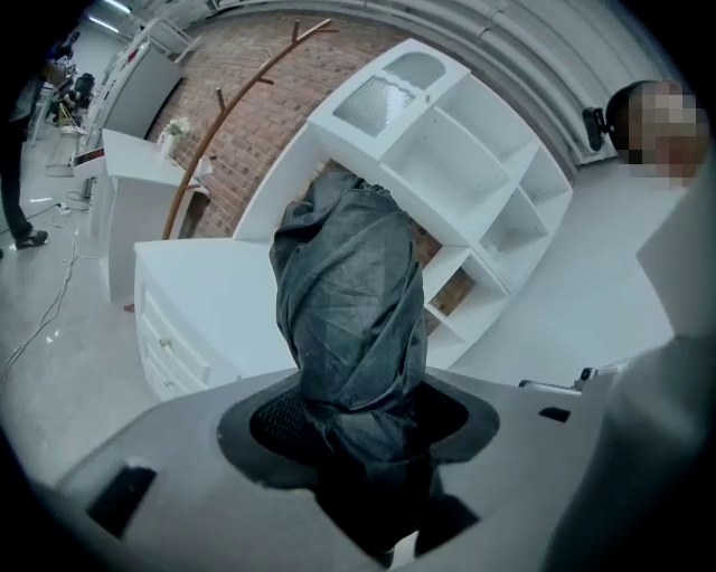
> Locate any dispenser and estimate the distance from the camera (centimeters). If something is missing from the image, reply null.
null
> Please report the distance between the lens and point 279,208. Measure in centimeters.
67.8
